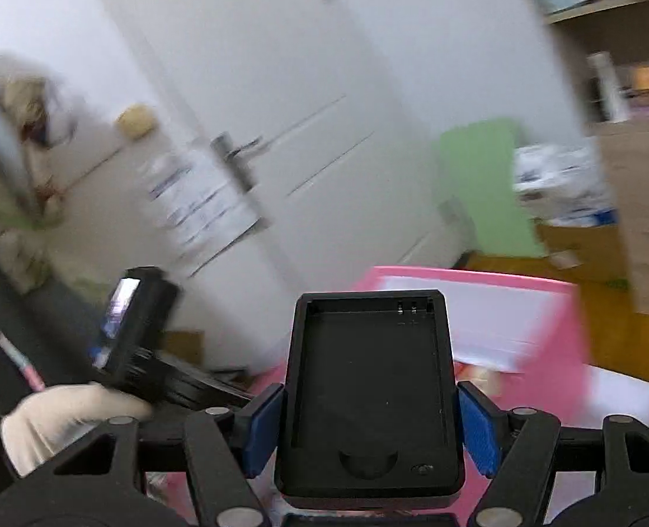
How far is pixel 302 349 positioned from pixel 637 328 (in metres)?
1.33

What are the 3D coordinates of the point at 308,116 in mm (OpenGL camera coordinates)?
(-63, 518, -1481)

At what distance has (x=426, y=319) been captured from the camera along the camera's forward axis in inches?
5.72

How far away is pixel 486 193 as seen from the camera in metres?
1.67

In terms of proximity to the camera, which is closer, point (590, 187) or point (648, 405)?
point (648, 405)

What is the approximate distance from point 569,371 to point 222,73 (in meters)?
1.35

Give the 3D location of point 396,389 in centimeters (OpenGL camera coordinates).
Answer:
(2.1, -3.8, -12.7)

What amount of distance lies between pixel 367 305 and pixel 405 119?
5.639 feet

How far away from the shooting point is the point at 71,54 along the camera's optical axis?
3.385ft

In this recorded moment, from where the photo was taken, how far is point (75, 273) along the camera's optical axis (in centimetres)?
88.1

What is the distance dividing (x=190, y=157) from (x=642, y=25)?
4.455 ft

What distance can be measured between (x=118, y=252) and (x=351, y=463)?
1.21 metres

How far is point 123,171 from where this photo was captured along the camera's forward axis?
1.16 meters

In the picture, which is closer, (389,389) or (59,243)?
(389,389)

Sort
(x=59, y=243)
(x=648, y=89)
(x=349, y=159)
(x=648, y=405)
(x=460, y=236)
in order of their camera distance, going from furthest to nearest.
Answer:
1. (x=460, y=236)
2. (x=349, y=159)
3. (x=59, y=243)
4. (x=648, y=89)
5. (x=648, y=405)

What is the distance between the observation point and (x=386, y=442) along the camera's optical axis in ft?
0.37

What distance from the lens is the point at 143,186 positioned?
1188 mm

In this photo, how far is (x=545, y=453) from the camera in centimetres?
6.8

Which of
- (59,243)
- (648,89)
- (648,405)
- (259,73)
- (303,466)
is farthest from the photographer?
(259,73)

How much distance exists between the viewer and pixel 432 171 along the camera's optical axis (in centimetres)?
180.9

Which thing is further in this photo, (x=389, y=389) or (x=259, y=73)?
(x=259, y=73)

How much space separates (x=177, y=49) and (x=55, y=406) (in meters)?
1.27

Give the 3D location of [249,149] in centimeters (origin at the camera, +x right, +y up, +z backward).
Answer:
(-24.5, 37.0, -136.5)
